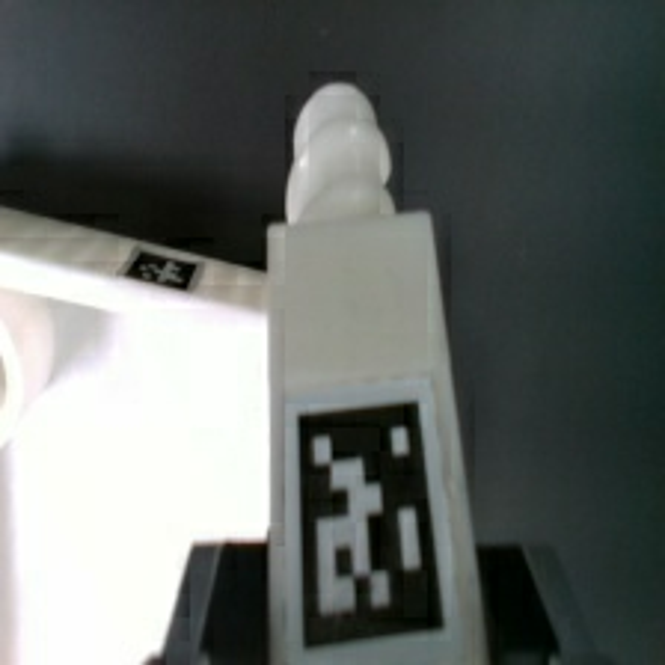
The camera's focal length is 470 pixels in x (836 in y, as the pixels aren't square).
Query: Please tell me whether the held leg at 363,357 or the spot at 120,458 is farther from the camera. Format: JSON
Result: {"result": "spot at 120,458"}
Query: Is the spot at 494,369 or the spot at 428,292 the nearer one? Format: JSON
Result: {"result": "spot at 428,292"}
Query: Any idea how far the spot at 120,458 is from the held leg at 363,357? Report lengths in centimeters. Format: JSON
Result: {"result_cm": 14.8}
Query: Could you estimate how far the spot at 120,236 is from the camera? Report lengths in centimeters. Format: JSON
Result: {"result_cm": 17.4}
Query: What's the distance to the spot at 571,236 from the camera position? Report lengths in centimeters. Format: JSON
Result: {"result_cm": 19.3}
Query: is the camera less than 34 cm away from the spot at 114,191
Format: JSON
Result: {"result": true}
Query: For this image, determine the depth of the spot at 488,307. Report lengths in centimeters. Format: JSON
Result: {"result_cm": 19.5}
